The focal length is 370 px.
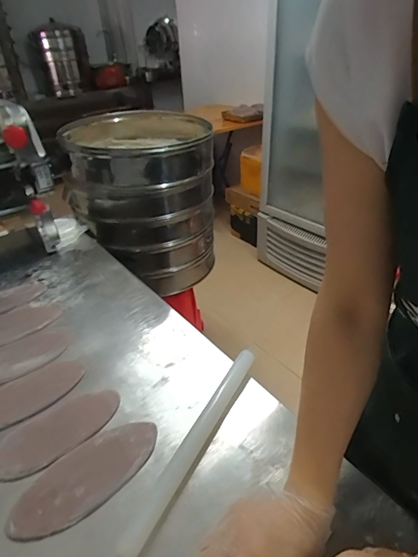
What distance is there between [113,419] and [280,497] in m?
0.263

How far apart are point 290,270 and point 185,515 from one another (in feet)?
6.058

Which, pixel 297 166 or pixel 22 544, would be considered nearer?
pixel 22 544

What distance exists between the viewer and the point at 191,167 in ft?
3.779

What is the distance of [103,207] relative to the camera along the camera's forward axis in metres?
1.137

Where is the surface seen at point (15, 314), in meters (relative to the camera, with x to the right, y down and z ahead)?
(-0.392, 0.073, 0.753)

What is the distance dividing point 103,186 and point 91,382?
710mm

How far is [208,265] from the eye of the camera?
1395 mm

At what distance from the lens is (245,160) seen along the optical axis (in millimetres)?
2138

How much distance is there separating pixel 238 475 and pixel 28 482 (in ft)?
0.876

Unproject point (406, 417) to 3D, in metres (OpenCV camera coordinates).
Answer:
(0.218, 0.153, 0.411)

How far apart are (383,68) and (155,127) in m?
1.236

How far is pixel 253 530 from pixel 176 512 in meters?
0.106

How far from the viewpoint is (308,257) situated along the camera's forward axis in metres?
2.121

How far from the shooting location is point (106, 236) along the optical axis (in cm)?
113.2

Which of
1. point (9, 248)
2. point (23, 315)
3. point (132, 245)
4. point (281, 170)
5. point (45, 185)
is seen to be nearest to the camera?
point (23, 315)

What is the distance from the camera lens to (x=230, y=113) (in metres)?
2.432

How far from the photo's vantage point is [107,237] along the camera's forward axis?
1133 millimetres

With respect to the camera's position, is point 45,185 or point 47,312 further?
point 45,185

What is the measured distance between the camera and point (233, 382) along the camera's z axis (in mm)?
571

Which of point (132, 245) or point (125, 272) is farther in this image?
point (132, 245)

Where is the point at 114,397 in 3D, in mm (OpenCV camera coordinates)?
(-148, 186, 580)

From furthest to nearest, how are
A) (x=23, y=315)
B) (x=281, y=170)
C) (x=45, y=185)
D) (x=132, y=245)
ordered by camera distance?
(x=281, y=170)
(x=132, y=245)
(x=45, y=185)
(x=23, y=315)
